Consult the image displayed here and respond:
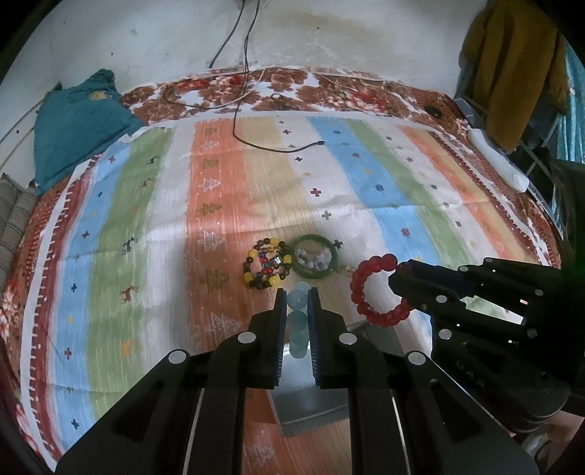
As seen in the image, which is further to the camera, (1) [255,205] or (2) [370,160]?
(2) [370,160]

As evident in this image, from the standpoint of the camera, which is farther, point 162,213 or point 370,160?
point 370,160

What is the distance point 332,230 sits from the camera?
0.36 m

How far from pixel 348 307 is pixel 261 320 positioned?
8.68 inches

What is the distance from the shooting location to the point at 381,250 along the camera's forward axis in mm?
342

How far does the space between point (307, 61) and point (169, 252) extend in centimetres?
91.2

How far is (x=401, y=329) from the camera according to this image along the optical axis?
0.878ft

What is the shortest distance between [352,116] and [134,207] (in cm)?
66.9

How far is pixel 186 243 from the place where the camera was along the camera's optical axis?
0.30m

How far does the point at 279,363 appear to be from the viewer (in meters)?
0.07

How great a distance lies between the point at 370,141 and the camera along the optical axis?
1.821 feet

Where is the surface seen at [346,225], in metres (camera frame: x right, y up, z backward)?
(0.083, 0.025, -0.363)

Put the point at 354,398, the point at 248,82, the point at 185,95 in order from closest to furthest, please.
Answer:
the point at 354,398 < the point at 185,95 < the point at 248,82

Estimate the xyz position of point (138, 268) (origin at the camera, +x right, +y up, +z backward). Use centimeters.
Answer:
(-23.2, -3.9, -26.9)

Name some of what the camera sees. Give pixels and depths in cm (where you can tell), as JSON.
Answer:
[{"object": "striped cloth", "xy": [146, 219], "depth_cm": 31.5}, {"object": "green bangle", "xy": [315, 256]}, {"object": "grey metal box", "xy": [311, 406], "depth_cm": 20.4}, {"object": "teal garment", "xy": [76, 124]}, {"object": "mustard garment", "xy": [512, 65]}, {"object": "pale blue bead bracelet", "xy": [298, 318]}]

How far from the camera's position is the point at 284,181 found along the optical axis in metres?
0.41

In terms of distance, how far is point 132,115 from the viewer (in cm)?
49.4

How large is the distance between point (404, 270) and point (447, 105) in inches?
45.99
